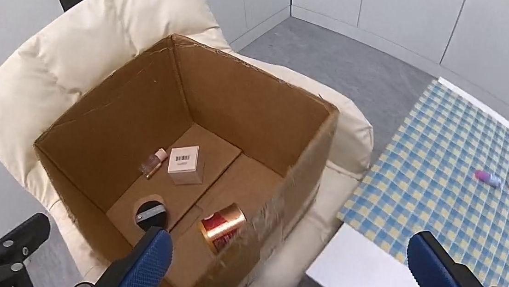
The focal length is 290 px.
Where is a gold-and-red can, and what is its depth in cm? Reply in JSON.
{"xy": [218, 228], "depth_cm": 39.0}
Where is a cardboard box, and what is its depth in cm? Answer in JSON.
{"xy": [262, 134], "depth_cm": 46.0}
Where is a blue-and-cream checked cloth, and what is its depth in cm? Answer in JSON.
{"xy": [382, 209], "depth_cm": 43.9}
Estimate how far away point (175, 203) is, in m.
0.478
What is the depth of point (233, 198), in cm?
49.3
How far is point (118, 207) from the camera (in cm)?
46.8
